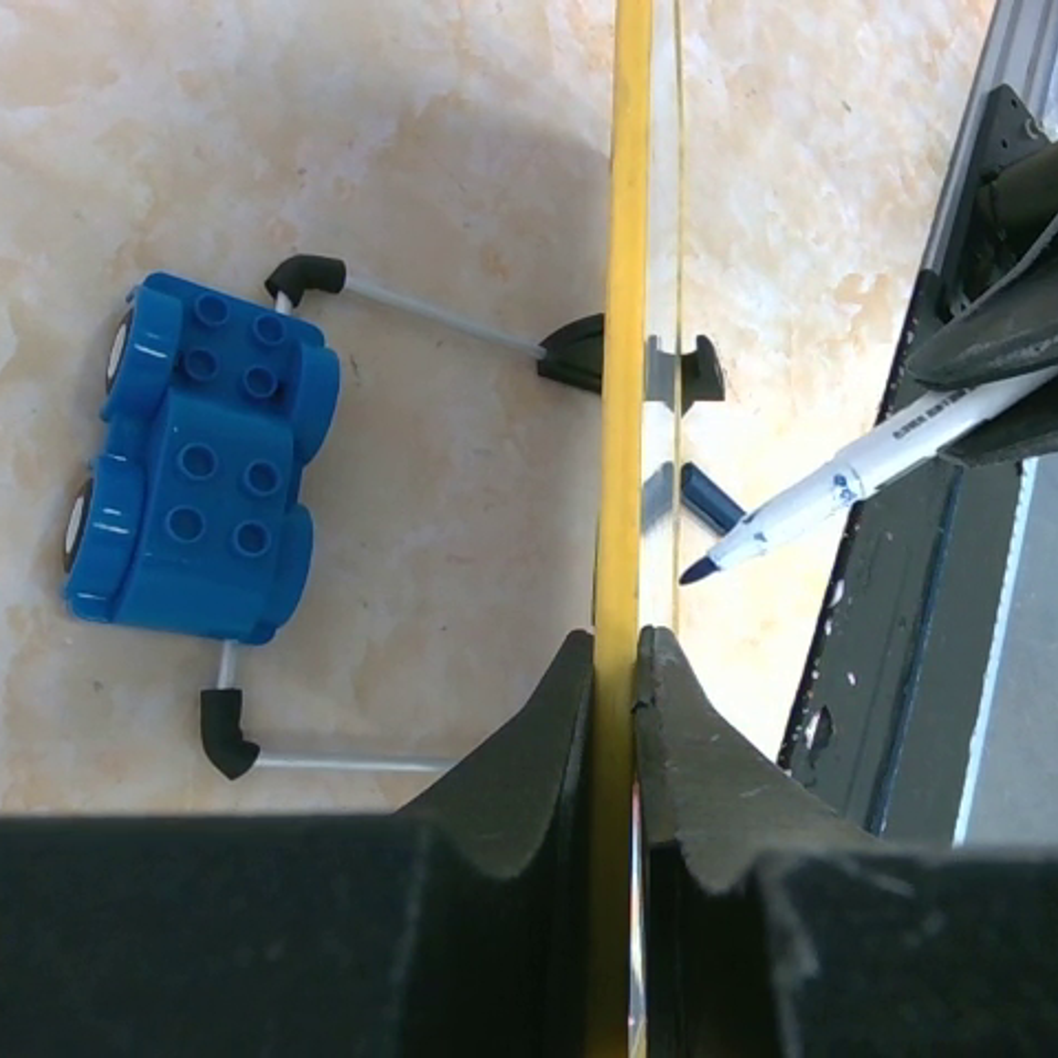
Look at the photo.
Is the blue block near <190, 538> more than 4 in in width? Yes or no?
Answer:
no
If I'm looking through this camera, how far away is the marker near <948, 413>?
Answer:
The camera is separated from the marker near <948, 413> by 16.6 cm.
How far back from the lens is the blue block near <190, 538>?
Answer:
The blue block near <190, 538> has a depth from the camera of 23.3 cm.
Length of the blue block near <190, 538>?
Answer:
In the real world, the longest dimension of the blue block near <190, 538> is about 9.1 cm.
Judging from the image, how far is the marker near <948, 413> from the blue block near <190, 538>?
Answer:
The direct distance between the marker near <948, 413> and the blue block near <190, 538> works out to 17.7 cm.
